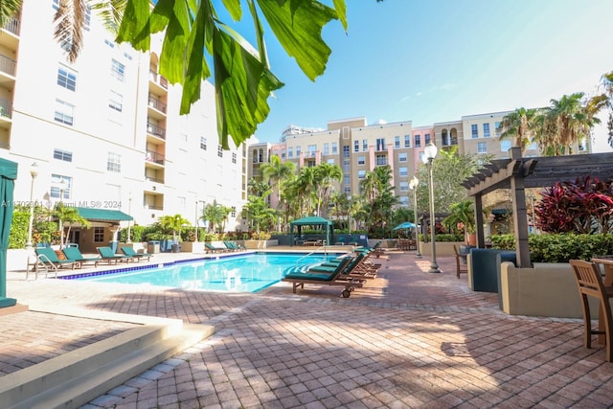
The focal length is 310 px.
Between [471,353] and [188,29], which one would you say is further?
[471,353]

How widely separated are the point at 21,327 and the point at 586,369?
21.0 ft

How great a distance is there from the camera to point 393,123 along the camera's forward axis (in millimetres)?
46719

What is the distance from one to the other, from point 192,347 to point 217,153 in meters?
34.0

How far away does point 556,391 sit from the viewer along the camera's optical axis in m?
2.58

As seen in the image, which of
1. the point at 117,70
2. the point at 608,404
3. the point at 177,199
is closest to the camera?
the point at 608,404

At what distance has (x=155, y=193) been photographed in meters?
26.8

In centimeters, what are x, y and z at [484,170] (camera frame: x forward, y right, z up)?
(651, 378, 71)

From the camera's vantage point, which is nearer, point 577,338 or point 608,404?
point 608,404

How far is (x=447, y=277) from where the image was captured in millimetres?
9219

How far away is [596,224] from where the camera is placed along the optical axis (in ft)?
21.6

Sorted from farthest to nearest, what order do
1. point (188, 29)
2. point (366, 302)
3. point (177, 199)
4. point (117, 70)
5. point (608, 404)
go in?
point (177, 199), point (117, 70), point (366, 302), point (608, 404), point (188, 29)

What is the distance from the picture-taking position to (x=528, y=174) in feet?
16.9

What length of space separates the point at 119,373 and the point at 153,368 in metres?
0.38

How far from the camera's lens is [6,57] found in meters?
17.0

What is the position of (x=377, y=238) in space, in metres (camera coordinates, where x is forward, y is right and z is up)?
(29.08, 6.78, -3.28)

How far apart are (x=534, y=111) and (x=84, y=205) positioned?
103ft

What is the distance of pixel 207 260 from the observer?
57.1 feet

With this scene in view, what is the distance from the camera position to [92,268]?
39.1ft

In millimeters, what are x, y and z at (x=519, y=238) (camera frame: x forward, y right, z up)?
(5051, 3517, -553)

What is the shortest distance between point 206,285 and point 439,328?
7.56 m

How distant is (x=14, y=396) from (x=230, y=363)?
5.36 feet

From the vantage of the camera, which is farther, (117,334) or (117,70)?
(117,70)
